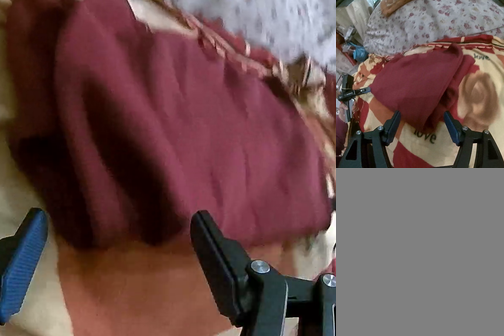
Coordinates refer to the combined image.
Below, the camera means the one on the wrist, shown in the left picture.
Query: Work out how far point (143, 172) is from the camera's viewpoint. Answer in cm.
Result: It's about 13.5 cm away.
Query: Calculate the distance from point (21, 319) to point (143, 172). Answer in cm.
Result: About 9.6 cm apart.
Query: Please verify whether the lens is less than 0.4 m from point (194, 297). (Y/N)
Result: Y
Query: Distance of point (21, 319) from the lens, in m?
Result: I'd say 0.092 m.
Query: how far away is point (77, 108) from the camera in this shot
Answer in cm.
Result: I'd estimate 13.0 cm.
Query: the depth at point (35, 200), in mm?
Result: Approximately 129 mm.
